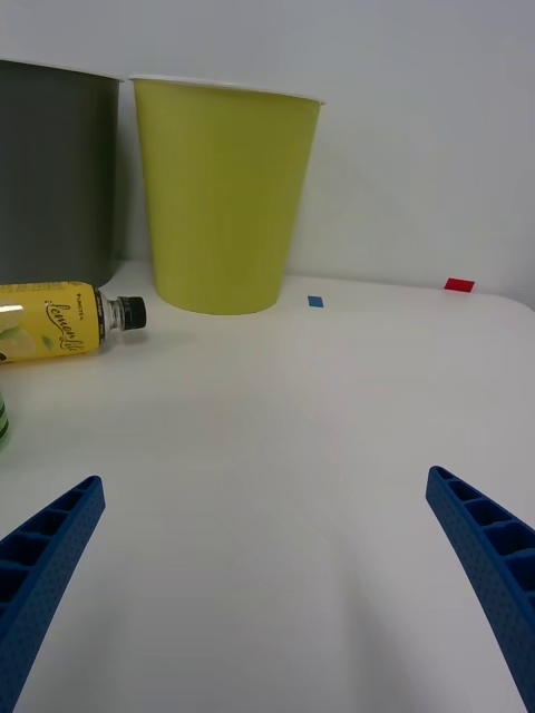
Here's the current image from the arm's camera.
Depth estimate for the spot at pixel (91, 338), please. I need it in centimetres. 37.6 cm.
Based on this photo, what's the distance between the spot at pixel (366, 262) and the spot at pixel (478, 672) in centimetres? 55.3 cm.
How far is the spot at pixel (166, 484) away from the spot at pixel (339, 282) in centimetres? 46.4 cm.
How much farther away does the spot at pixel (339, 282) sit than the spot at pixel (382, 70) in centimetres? 12.9 cm.
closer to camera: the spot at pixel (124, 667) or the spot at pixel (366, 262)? The spot at pixel (124, 667).
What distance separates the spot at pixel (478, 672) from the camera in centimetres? 19.4 cm.
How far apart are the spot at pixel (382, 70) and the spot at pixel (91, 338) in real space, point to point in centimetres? 47.0 cm.
